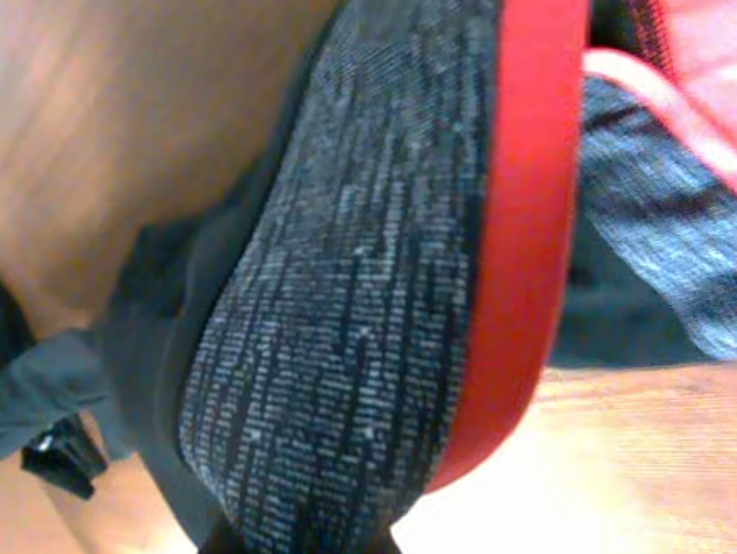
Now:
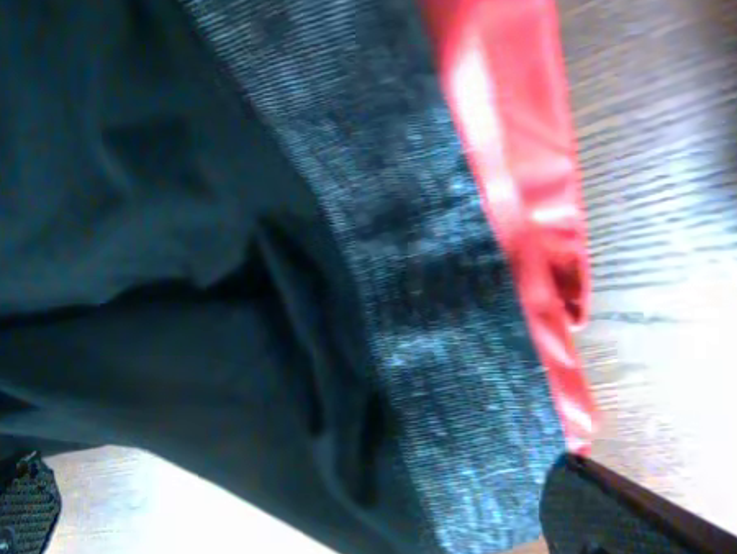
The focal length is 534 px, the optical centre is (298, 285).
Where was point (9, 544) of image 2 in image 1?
on the gripper
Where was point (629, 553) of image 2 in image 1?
on the gripper
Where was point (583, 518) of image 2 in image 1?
on the gripper
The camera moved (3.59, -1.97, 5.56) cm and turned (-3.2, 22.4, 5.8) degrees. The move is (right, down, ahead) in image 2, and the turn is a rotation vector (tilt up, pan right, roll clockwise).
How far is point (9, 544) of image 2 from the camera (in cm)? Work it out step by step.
Match in image 1: it moves with the camera, so can't triangulate
Depth by eye ≈ 8.2 cm
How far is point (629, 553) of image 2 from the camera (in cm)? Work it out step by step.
Match in image 1: it moves with the camera, so can't triangulate
Depth by eye ≈ 7.3 cm
